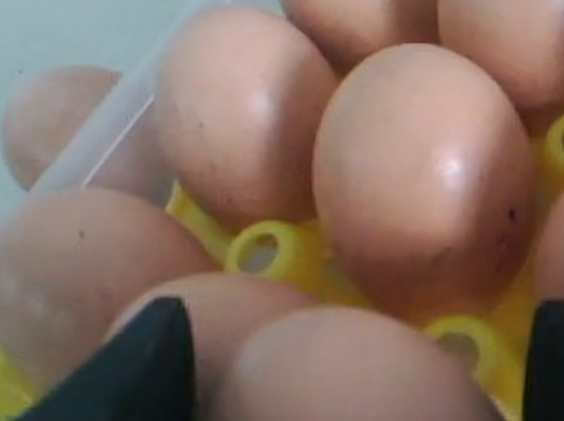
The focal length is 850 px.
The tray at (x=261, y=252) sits 17.0 centimeters from the camera.
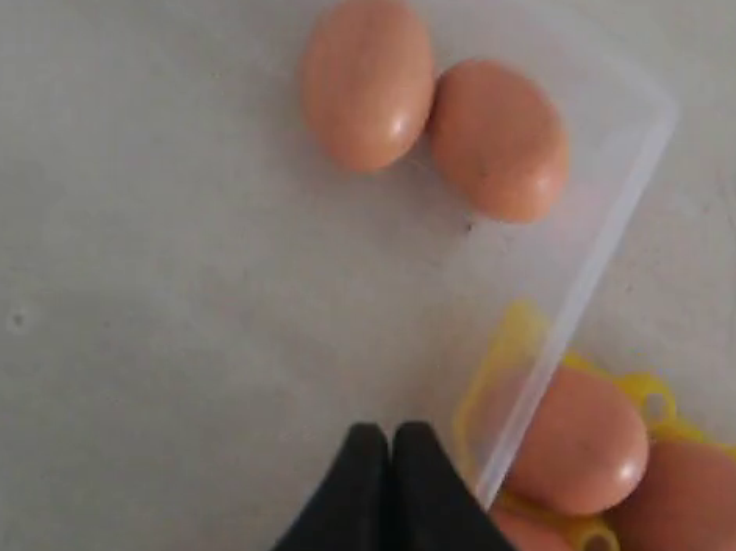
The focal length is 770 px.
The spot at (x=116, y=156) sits 24.1 centimeters from the camera.
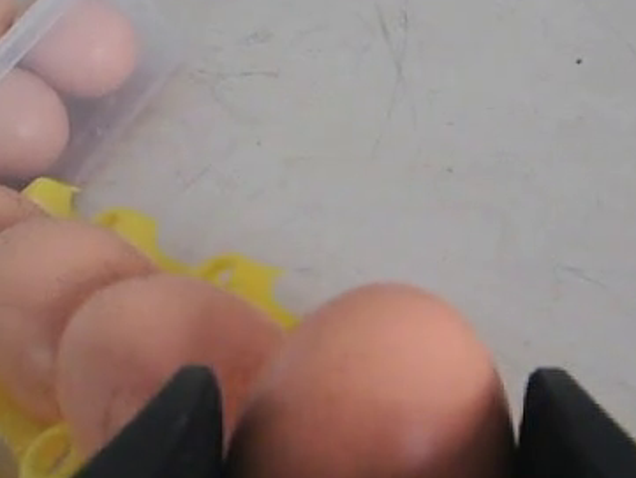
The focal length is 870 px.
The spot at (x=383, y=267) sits 23.9 centimeters from the camera.
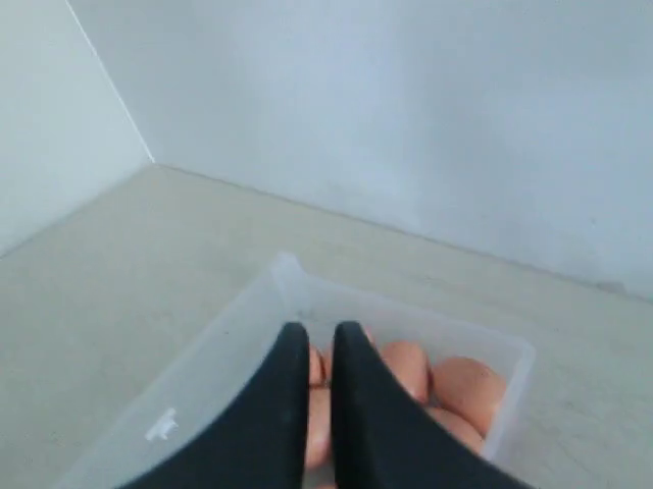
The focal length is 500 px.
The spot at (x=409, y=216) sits 54.7 centimeters from the camera.
